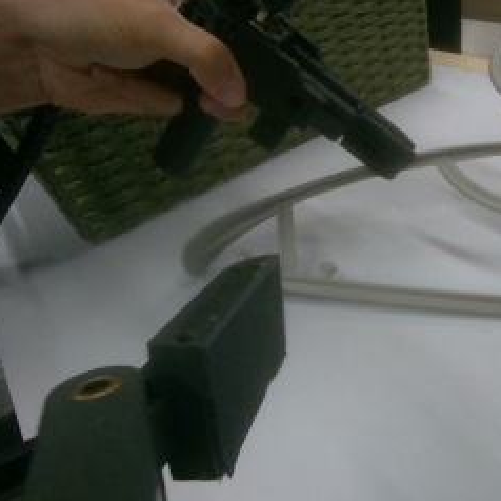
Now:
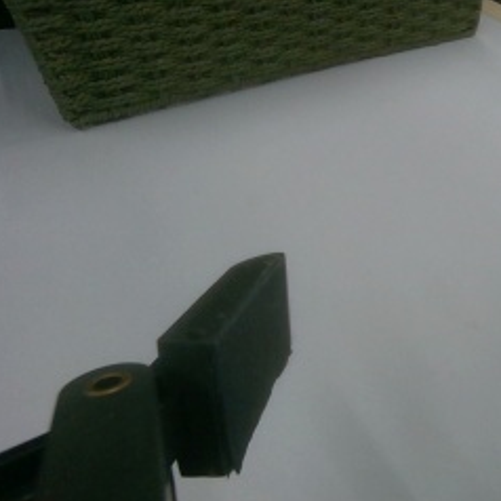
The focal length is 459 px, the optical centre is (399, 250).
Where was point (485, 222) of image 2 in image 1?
[476, 238]
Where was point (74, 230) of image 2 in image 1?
[111, 331]
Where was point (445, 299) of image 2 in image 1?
[456, 314]
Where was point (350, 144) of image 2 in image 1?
[340, 201]
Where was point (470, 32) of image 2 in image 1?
[425, 81]
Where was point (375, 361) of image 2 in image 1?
[405, 381]
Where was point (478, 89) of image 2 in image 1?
[444, 127]
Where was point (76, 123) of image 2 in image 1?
[94, 239]
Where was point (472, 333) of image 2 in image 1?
[488, 337]
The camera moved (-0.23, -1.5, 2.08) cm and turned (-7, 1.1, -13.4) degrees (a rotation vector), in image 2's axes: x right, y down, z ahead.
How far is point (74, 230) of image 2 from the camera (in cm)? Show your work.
Match in image 1: (111, 331)
Lens distortion: small
Without the rotation = (111, 331) rotated by (7, -1.1, 13.4) degrees = (96, 205)
Shift in y = 205 - 230 = -25 px
Pixels from centre = 205 - 250 = -45 px
Depth = (focal length * move down - pixels from centre * move ahead) / shift = (459 * (-1.5) - (-45) * 2.08) / (-25) = (-688.5 - (-93.6)) / (-25) = -594.9 / (-25) = 23.8 cm
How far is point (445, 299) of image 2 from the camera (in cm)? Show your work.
Match in image 1: (456, 314)
Lens distortion: small
Without the rotation = (456, 314) rotated by (7, -1.1, 13.4) degrees = (437, 268)
Shift in y = 268 - 299 = -31 px
Pixels from centre = 268 - 250 = 18 px
Depth = (focal length * move down - pixels from centre * move ahead) / shift = (459 * (-1.5) - 18 * 2.08) / (-31) = (-688.5 - 37.44) / (-31) = -725.94 / (-31) = 23.4 cm
